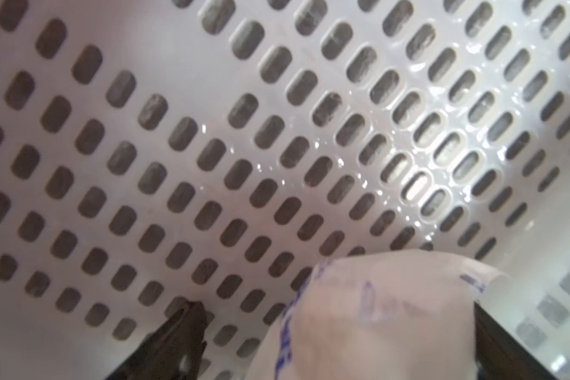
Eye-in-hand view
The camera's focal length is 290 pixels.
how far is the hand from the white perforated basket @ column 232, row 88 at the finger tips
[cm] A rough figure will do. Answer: About 7 cm.
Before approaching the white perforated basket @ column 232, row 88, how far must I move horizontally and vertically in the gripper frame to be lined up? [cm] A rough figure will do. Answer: 3 cm left, then 7 cm up.
